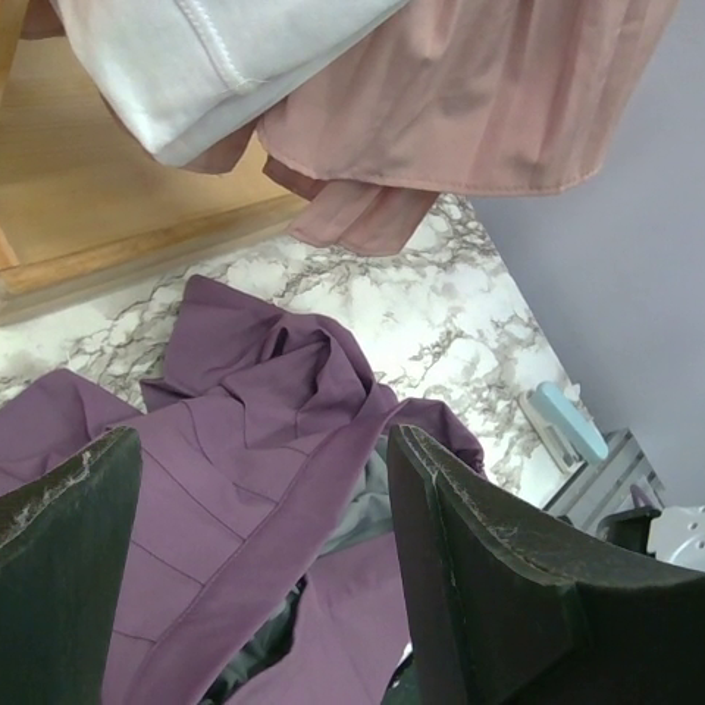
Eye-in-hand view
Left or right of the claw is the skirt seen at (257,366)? Left
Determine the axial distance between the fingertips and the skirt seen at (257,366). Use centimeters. 22.5 centimeters
